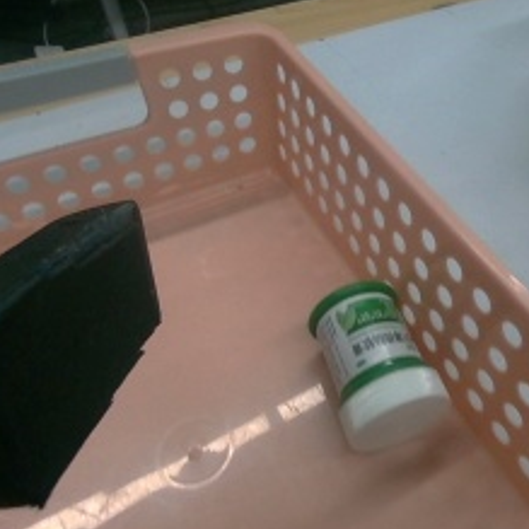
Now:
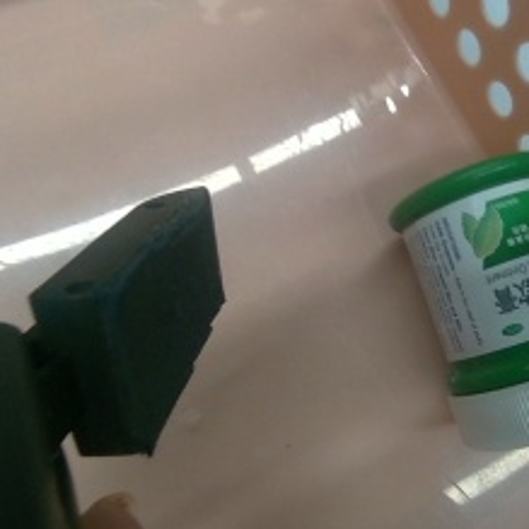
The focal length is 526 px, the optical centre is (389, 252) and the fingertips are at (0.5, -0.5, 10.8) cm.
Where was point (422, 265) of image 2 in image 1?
[323, 347]
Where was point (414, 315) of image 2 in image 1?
[331, 391]
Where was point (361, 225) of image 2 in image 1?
[300, 344]
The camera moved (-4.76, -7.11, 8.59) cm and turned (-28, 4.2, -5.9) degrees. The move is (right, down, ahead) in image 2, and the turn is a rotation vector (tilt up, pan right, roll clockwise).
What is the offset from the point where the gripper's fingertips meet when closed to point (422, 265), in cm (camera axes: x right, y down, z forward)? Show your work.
Same point in image 1: (323, 347)
Lens distortion: small
Corrected for the turn = (323, 347) rotated by (28, -4.2, 5.9) degrees = (283, 73)
Disparity in y = 73 - 265 = -192 px
Pixels from centre = 73 - 252 = -179 px
Depth = (focal length · move down - pixels from centre · move ahead) / disparity = (526 · (-7.11) - (-179) · 8.59) / (-192) = (-3739.86 - (-1537.61)) / (-192) = -2202.25 / (-192) = 11.5 cm
Right of the camera = (x - centre x) · depth / focal length = (422 - 389) · 11.5 / 526 = 0.7 cm
Down from the camera = (y - centre y) · depth / focal length = (265 - 252) · 11.5 / 526 = 0.3 cm
From the fingertips = (right, down, depth) - fingertips = (0.7, 0.3, 11.5) - (0.5, -0.5, 10.8) = (0.2, 0.8, 0.7) cm
Between the fingers? yes
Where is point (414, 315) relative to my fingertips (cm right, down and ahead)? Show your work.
Same point in image 1: (331, 391)
Lens distortion: small
Corrected for the turn = (331, 391) rotated by (28, -4.2, 5.9) degrees = (291, 120)
Disparity in y = 120 - 315 = -195 px
Pixels from centre = 120 - 252 = -132 px
Depth = (focal length · move down - pixels from centre · move ahead) / disparity = (526 · (-7.11) - (-132) · 8.59) / (-195) = (-3739.86 - (-1133.88)) / (-195) = -2605.98 / (-195) = 13.4 cm
Right of the camera = (x - centre x) · depth / focal length = (414 - 389) · 13.4 / 526 = 0.6 cm
Down from the camera = (y - centre y) · depth / focal length = (315 - 252) · 13.4 / 526 = 1.6 cm
From the fingertips = (right, down, depth) - fingertips = (0.6, 1.6, 13.4) - (0.5, -0.5, 10.8) = (0.1, 2.1, 2.6) cm
Between the fingers? no
